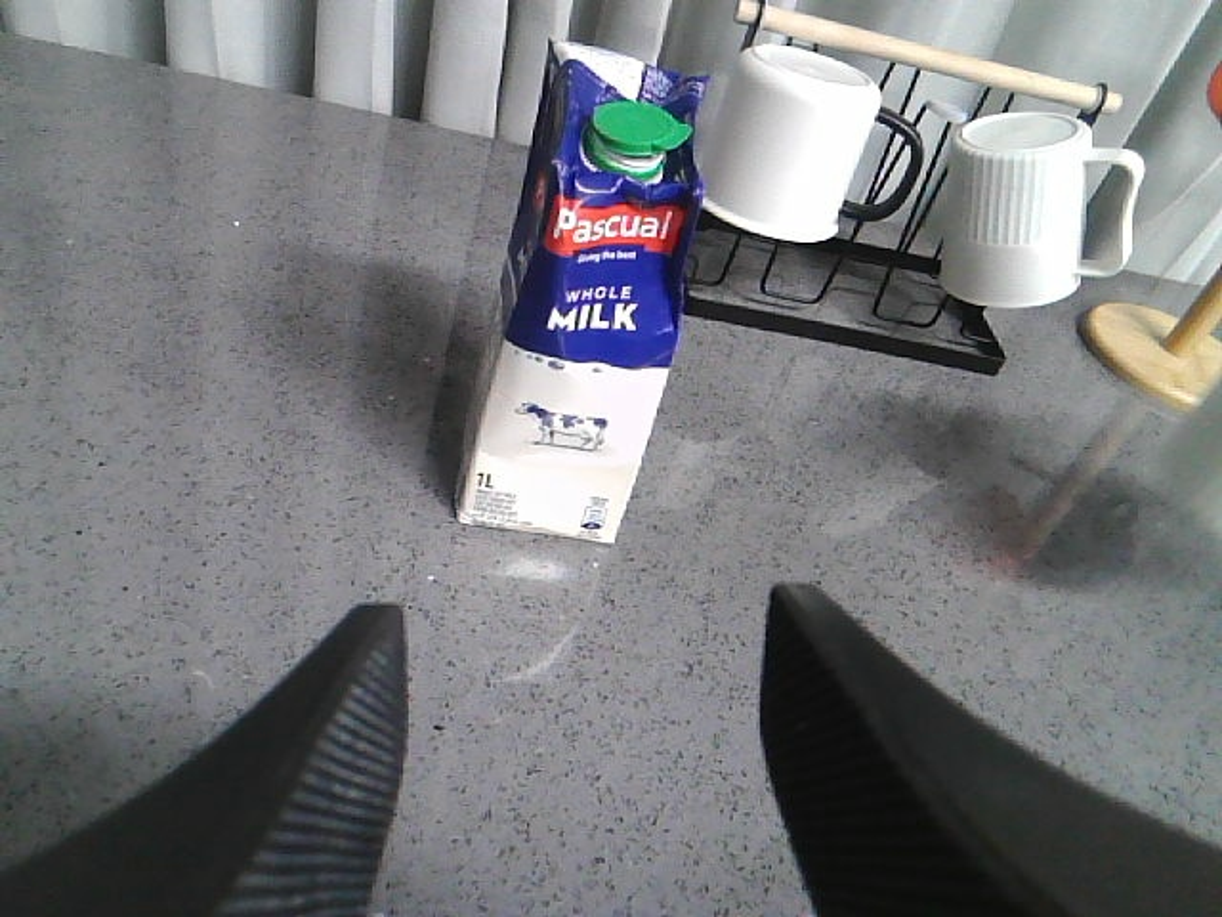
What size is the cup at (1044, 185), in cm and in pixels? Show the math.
Real size: about 11.3 cm
Endpoints: (1036, 304), (1049, 113)
Size in the image = sqrt((1049 - 1036)^2 + (304 - 113)^2) = 191 px
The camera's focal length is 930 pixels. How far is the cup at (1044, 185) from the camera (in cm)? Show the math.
Distance from the camera = focal length * real size / size in the image = 930 * 11.3 / 191 = 55.0 cm
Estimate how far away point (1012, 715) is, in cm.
42.1
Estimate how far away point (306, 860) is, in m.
0.079
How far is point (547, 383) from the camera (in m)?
0.366
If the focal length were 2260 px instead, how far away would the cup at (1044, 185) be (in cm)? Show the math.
Distance from the camera = focal length * real size / size in the image = 2260 * 11.3 / 191 = 133.7 cm
